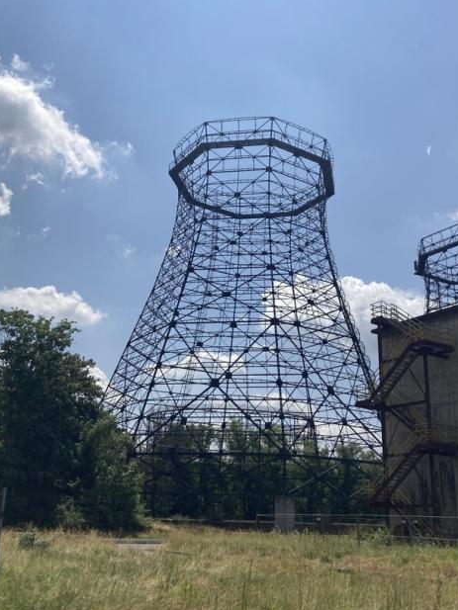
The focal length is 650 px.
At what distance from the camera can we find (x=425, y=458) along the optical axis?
2810 centimetres

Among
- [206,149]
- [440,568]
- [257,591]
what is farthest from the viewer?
[206,149]

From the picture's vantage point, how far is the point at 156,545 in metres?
22.4

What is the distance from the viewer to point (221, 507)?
38605mm

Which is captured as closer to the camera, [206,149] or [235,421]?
[235,421]

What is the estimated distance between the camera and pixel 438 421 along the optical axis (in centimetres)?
2755

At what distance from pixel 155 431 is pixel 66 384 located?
1043cm

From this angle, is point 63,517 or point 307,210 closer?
point 63,517

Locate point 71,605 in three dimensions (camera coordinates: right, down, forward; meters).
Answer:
(-1.85, 3.55, 7.78)

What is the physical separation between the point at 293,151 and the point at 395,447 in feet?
93.1

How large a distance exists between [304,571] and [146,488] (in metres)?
30.6

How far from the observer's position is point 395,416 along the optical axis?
98.9ft

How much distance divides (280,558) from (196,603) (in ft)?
25.9

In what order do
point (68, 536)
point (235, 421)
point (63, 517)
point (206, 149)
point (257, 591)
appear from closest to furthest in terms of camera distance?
point (257, 591) < point (68, 536) < point (63, 517) < point (235, 421) < point (206, 149)

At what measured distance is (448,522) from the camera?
2246 cm

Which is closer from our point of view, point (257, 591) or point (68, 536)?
point (257, 591)

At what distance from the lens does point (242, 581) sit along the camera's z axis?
1058 cm

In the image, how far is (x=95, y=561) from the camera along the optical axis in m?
14.5

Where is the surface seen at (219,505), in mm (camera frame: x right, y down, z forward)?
(-569, 11882, 38576)

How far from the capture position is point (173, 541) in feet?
76.5

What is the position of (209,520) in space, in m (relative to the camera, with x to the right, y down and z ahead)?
(-1.08, 11.95, 36.16)

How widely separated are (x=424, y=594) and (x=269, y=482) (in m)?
31.4

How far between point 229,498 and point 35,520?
44.6ft
